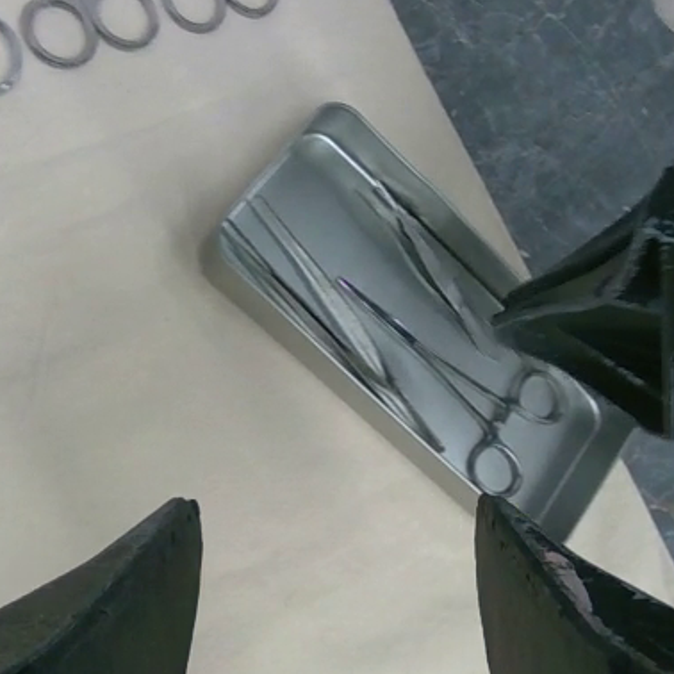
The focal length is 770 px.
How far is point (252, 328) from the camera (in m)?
0.318
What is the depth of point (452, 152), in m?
0.358
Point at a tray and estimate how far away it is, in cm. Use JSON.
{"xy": [304, 225], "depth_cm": 33.0}
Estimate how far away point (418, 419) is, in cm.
34.5
